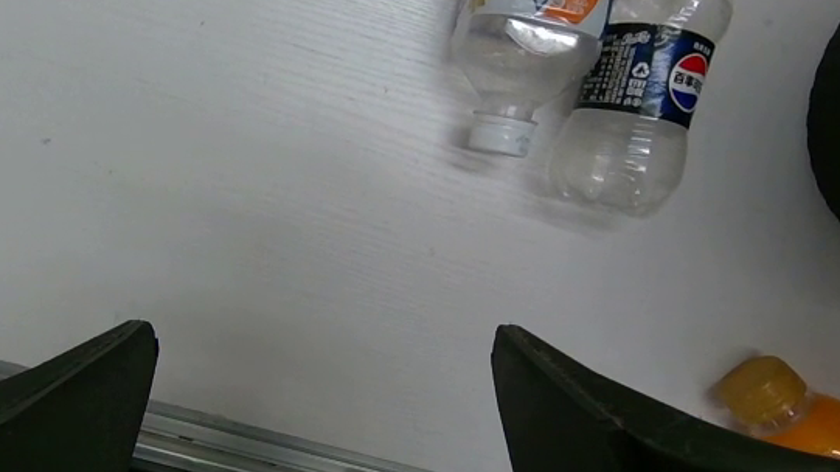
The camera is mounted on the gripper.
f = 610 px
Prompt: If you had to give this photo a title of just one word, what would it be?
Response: Bottles

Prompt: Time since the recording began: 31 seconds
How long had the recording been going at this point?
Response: It had been going for 31 seconds.

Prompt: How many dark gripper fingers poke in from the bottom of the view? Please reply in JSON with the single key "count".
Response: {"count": 2}

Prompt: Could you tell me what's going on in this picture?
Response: Two clear plastic bottles lie on a pale surface above a pair of dark gripper fingers, with part of an orange bottle at the lower right and a black object at the right edge.

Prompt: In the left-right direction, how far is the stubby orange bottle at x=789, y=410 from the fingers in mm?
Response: right 250

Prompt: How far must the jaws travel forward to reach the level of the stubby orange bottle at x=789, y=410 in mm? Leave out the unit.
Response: 69

